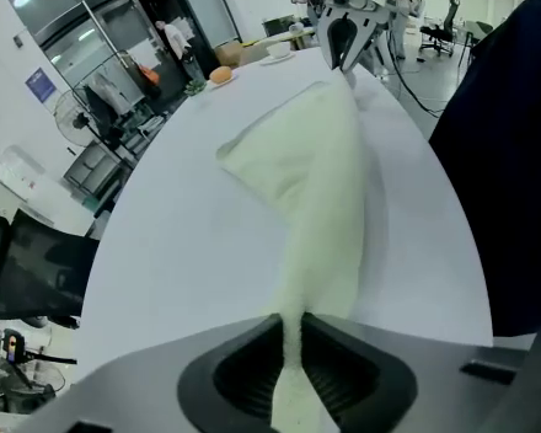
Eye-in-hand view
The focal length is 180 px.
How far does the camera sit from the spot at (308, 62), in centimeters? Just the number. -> 51.8
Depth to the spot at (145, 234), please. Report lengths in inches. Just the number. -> 11.9
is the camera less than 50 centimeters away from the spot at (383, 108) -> yes
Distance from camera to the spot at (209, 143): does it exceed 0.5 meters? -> no
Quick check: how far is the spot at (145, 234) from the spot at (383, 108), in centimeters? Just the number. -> 48.5
